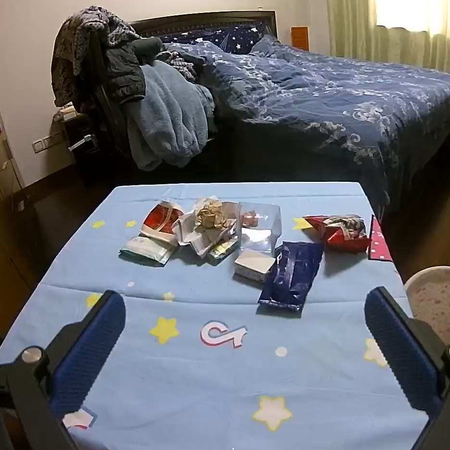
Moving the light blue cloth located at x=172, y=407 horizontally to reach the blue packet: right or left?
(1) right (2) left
(1) right
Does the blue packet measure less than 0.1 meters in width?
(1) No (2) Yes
(2) Yes
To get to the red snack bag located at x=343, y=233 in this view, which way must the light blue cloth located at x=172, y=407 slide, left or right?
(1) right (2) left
(1) right
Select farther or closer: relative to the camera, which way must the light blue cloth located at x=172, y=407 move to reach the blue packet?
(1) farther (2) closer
(1) farther
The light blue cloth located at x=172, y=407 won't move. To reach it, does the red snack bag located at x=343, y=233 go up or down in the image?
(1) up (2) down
(2) down
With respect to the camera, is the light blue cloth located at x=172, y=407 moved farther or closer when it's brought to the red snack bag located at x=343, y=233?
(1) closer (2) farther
(2) farther
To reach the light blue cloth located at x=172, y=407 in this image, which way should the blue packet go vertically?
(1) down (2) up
(1) down
